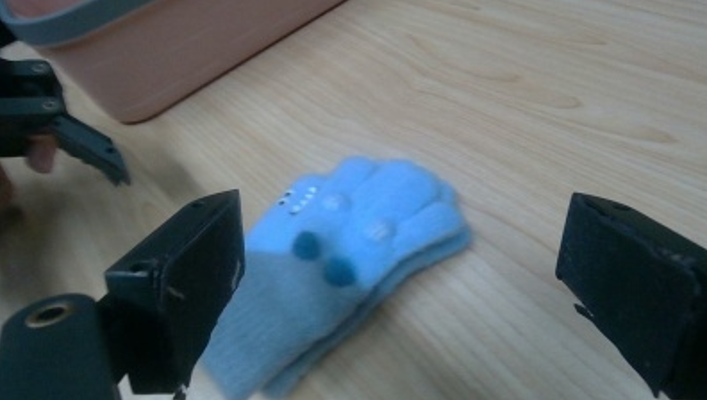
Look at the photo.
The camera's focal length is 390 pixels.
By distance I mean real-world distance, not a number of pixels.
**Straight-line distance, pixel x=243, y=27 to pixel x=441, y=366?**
27.7 cm

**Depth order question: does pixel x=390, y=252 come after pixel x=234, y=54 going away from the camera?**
no

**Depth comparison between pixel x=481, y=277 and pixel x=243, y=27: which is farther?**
pixel x=243, y=27

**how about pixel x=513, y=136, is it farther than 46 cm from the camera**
no

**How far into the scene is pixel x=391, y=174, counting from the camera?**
20.0 cm

